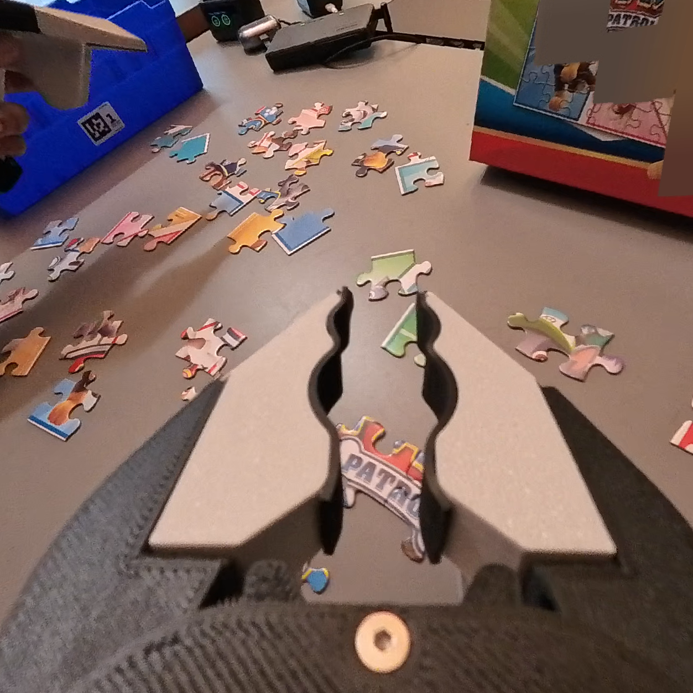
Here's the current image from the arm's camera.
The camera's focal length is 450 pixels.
* **lens-to-pixel (375, 83) distance (mm):** 453
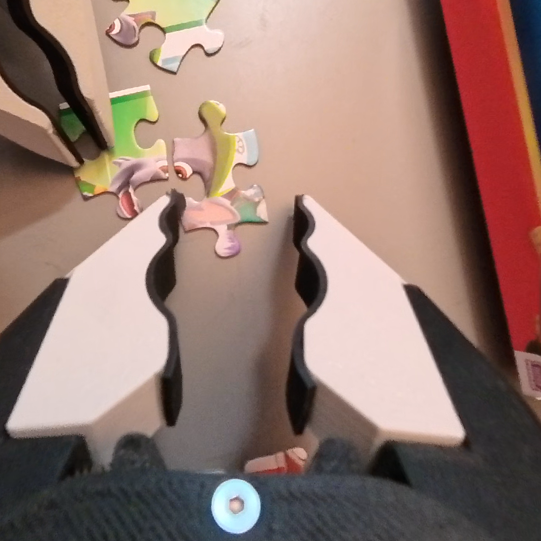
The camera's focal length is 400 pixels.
* **lens-to-pixel (423, 47) distance (mm):** 167
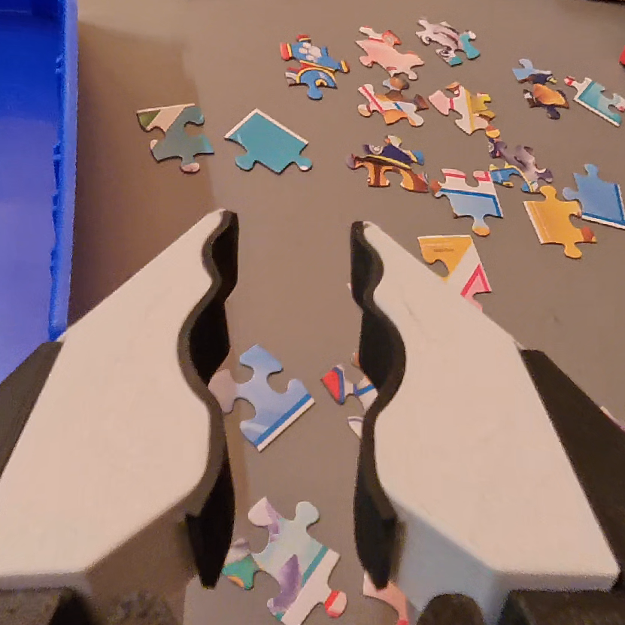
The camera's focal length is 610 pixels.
* **lens-to-pixel (444, 204) distance (mm):** 360
